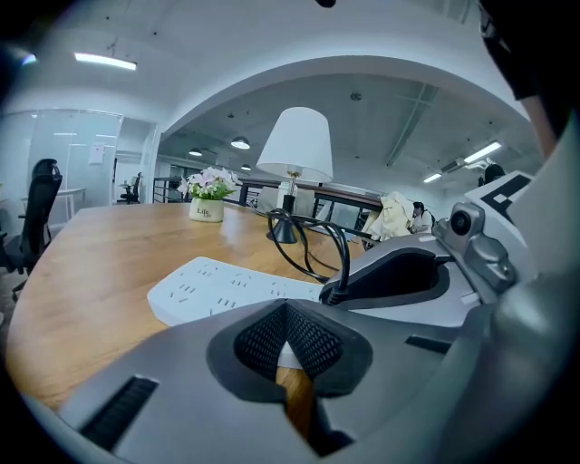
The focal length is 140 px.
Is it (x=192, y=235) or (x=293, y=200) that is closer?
(x=192, y=235)

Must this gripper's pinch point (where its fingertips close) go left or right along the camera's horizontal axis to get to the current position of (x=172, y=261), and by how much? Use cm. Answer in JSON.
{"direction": "left", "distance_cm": 19.5}

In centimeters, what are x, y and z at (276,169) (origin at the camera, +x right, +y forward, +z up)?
(-3.0, 34.7, 17.1)

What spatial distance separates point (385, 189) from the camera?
180.56 inches

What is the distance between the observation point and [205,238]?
0.298m

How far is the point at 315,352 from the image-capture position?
0.223ft

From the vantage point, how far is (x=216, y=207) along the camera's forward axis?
1.442ft

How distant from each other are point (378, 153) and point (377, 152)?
65 mm

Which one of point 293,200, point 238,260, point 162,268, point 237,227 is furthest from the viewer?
point 237,227

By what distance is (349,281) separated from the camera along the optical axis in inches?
3.62

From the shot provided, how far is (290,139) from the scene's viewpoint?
0.897 feet

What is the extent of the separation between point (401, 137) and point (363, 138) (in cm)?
101.1

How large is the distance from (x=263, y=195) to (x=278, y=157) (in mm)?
528

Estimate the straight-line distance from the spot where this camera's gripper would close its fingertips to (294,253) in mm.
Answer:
212

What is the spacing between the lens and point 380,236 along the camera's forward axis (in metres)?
0.687

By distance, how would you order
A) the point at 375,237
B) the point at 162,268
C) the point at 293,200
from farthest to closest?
the point at 375,237, the point at 293,200, the point at 162,268

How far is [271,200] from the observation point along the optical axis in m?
0.745

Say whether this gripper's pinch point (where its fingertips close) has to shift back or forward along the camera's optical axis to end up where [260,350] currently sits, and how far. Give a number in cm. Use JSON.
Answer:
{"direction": "back", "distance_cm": 3.9}

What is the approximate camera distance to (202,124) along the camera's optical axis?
3.266 metres

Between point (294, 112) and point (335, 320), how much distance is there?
0.400 m

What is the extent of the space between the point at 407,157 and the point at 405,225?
4.904m

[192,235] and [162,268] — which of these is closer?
[162,268]

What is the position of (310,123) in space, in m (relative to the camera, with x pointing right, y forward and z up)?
(0.053, 0.271, 0.258)

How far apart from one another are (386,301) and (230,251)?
0.265 m

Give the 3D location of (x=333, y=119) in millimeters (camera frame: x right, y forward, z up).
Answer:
(1086, 2602, 2693)

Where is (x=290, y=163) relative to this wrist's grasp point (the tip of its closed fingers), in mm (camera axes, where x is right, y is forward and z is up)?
(-3, 158, 198)

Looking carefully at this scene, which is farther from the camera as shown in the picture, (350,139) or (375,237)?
(350,139)
